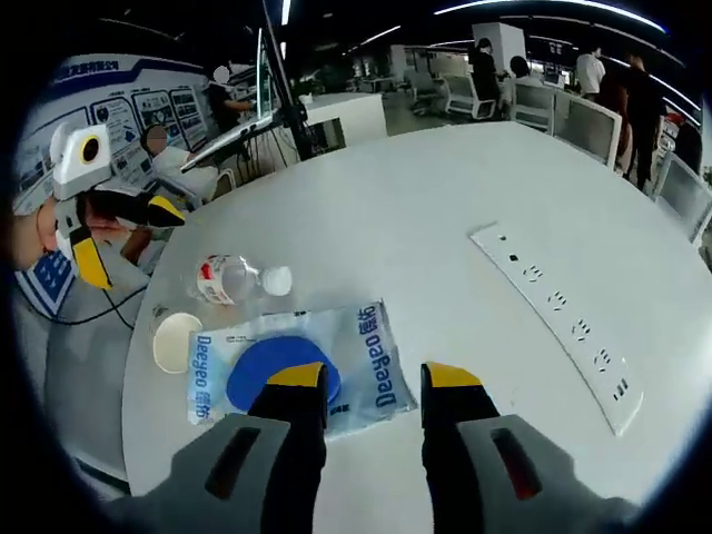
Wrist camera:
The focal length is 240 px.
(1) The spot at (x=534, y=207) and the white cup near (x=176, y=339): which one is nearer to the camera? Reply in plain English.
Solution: Out of the spot at (x=534, y=207) and the white cup near (x=176, y=339), closest to the camera is the white cup near (x=176, y=339).
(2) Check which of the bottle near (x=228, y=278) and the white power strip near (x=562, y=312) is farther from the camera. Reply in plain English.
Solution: From the camera's viewpoint, the farther of the bottle near (x=228, y=278) and the white power strip near (x=562, y=312) is the bottle.
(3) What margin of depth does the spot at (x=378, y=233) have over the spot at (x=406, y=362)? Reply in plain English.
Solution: Along the optical axis, the spot at (x=378, y=233) is offset behind the spot at (x=406, y=362) by 4.8 inches.
